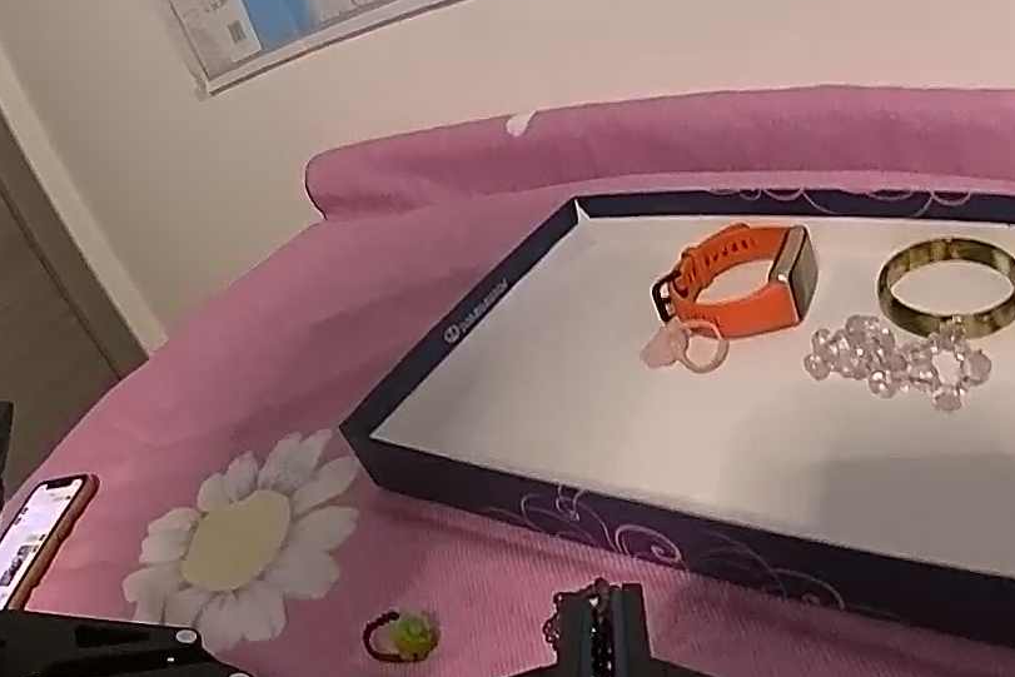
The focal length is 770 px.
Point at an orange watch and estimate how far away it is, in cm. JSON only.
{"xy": [780, 302], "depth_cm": 28.9}
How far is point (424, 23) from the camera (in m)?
0.500
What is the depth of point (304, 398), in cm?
38.7
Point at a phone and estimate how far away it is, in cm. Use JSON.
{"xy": [50, 511], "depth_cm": 38.9}
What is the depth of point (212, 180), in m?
0.847
